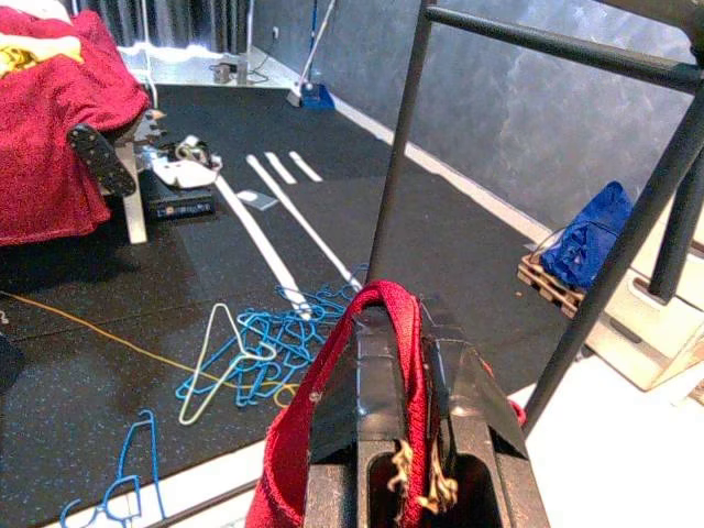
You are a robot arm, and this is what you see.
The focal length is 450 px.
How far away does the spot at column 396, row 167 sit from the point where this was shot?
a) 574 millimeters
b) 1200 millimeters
a

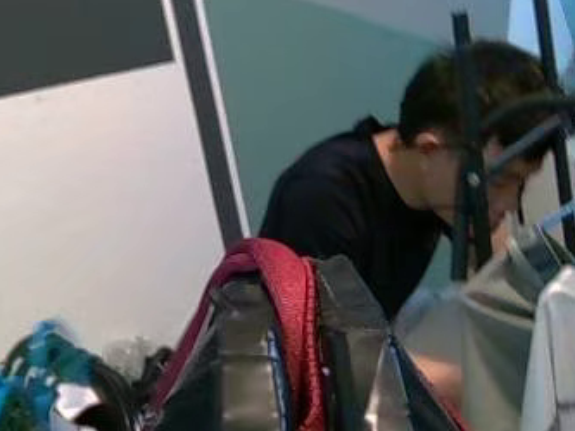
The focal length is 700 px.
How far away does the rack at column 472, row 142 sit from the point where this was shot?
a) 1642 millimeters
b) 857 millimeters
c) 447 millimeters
b

